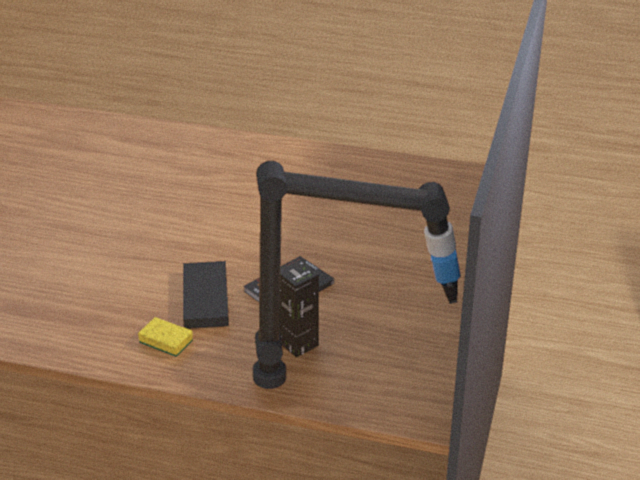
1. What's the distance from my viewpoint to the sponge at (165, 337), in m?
2.63 m
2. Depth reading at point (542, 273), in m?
4.13 m
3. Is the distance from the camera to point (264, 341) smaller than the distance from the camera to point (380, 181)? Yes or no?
yes
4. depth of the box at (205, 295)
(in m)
2.75 m
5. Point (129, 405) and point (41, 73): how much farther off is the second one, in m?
1.76 m
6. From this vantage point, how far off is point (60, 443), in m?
3.46 m
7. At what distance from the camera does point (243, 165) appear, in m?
3.27 m
